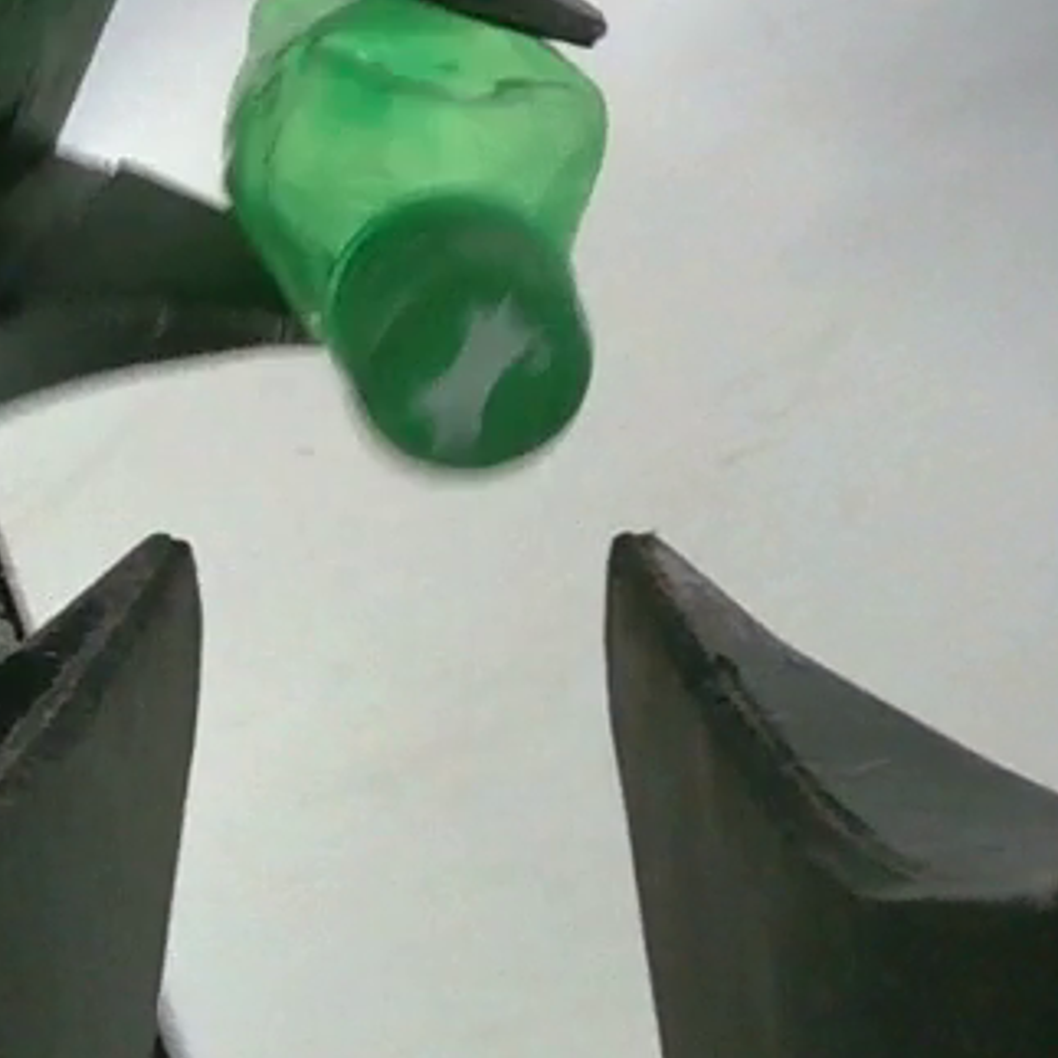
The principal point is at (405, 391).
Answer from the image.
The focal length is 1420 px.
(1) where is the green plastic bottle relative to the camera? answer as x, y, z in cm, using x right, y down, z forward.
Solution: (0.2, -3.8, 19.9)
